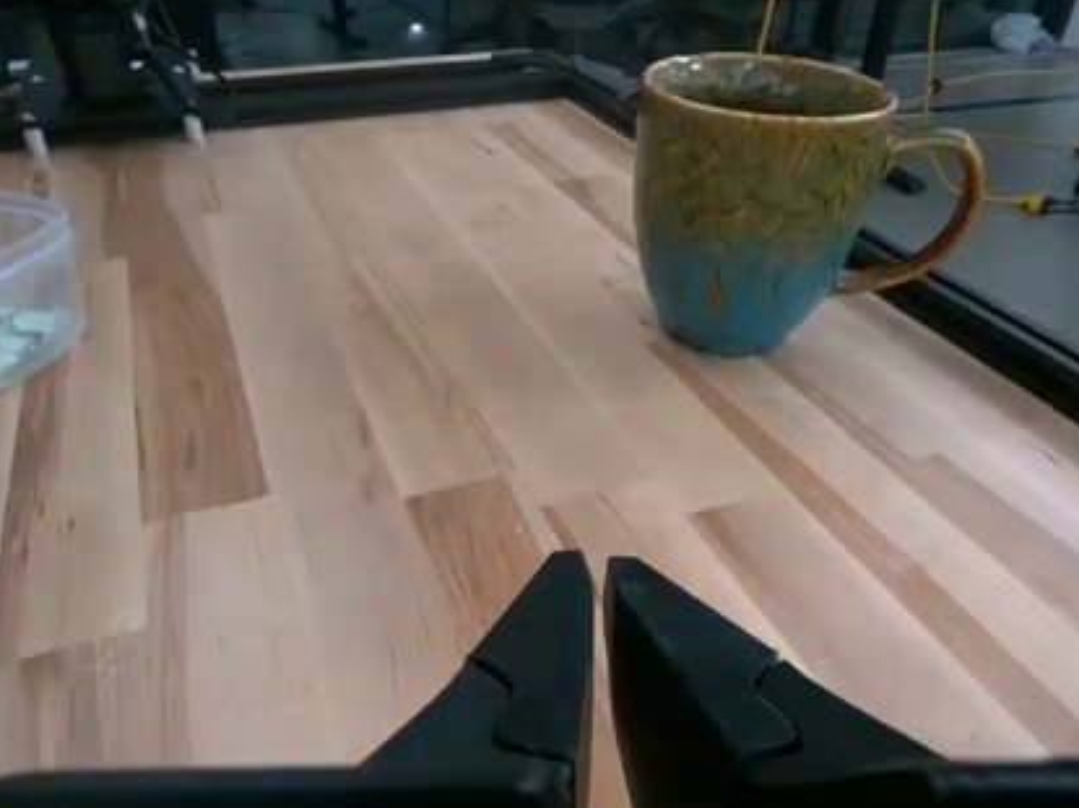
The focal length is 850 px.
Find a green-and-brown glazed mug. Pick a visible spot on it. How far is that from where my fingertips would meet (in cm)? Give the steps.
Where the fingertips would meet: pixel (610, 586), depth: about 10.9 cm
Green-and-brown glazed mug: pixel (768, 144), depth: about 31.2 cm
Ahead = object depth - fingertip depth = 31.2 - 10.9 = 20.3 cm
Right of the fingertips: about 7.9 cm
Down from the fingertips: about -12.9 cm
Total distance = sqrt(ahead^2 + right^2 + down^2) = sqrt(20.3^2 + 7.9^2 + (-12.9)^2) = 25.3 cm
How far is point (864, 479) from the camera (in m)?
0.319
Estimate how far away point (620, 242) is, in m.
0.487
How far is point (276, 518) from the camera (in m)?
0.293
